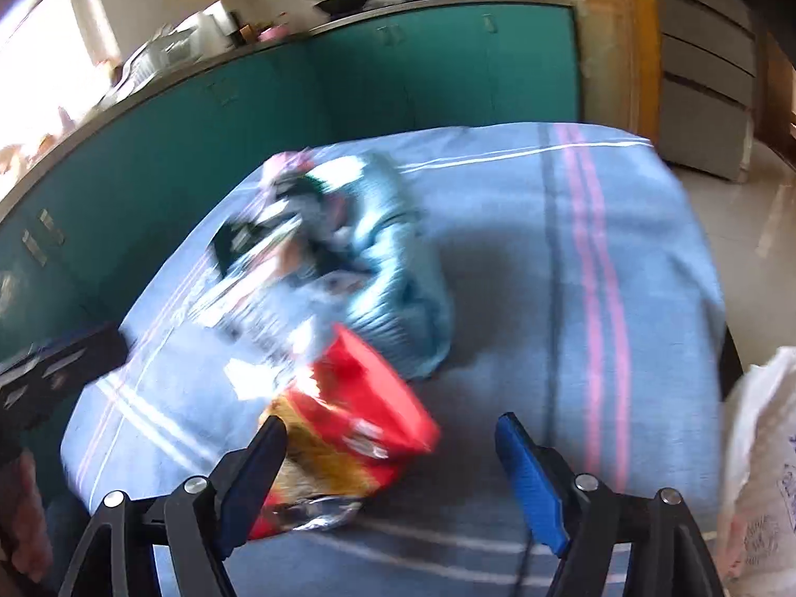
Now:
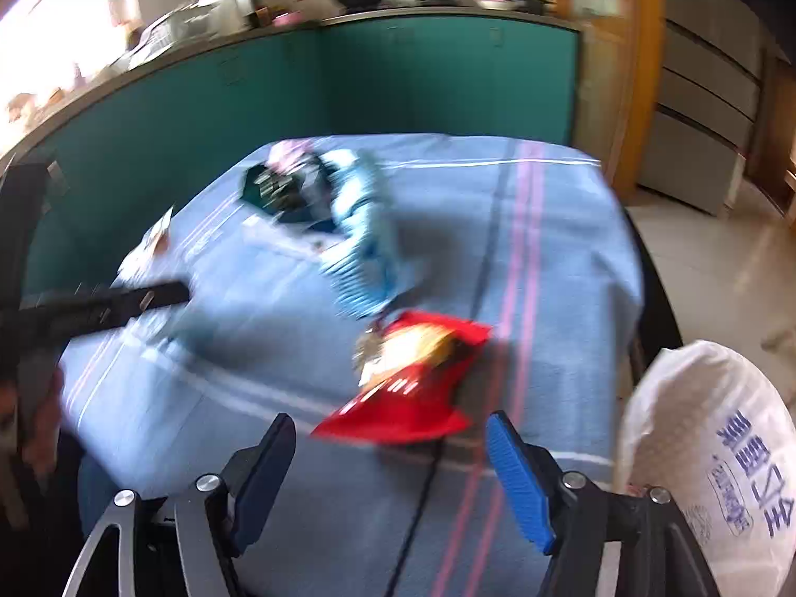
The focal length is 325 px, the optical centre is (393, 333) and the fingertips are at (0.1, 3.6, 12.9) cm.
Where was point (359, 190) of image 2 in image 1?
[378, 207]
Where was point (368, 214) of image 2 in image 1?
[396, 240]
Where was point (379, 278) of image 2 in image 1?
[424, 331]
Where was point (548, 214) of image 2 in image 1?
[612, 211]
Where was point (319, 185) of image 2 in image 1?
[324, 206]
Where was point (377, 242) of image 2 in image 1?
[415, 281]
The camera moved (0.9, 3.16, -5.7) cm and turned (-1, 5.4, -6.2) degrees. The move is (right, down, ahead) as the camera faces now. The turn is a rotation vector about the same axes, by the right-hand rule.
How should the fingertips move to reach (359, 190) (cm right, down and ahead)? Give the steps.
In image 1: (378, 207)
Lens distortion: small
Without the rotation = (378, 207) rotated by (1, -5.4, 6.2) degrees = (361, 197)
Parallax in y = 197 - 190 = 7 px, too small to triangulate
Estimated depth ≈ 20.7 cm
Right of the camera ≈ -2.3 cm
Down from the camera ≈ -9.9 cm
Offset = (right, down, depth) - fingertips = (-2.3, -9.9, 20.7) - (0.1, 3.6, 12.9) = (-2.4, -13.5, 7.8) cm
Would the fingertips close on that exact spot? no
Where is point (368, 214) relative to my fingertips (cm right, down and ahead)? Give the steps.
In image 1: (396, 240)
Lens distortion: too large to triangulate
Estimated depth ≈ 19.8 cm
Right of the camera ≈ -1.6 cm
Down from the camera ≈ -7.7 cm
Offset = (right, down, depth) - fingertips = (-1.6, -7.7, 19.8) - (0.1, 3.6, 12.9) = (-1.7, -11.3, 6.9) cm
Would the fingertips close on that exact spot? no
